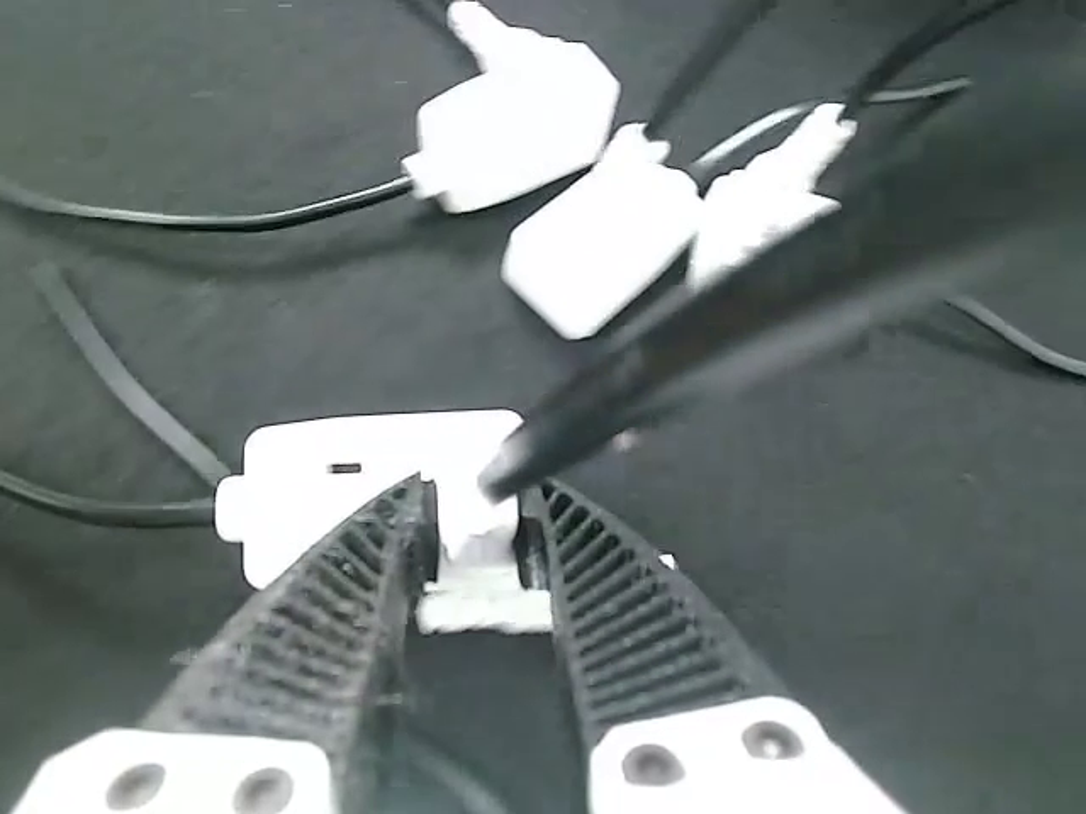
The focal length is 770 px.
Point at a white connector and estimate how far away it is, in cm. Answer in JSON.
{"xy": [526, 122], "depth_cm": 20.3}
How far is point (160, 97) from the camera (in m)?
0.215
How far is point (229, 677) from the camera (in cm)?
8.5
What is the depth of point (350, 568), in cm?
10.4
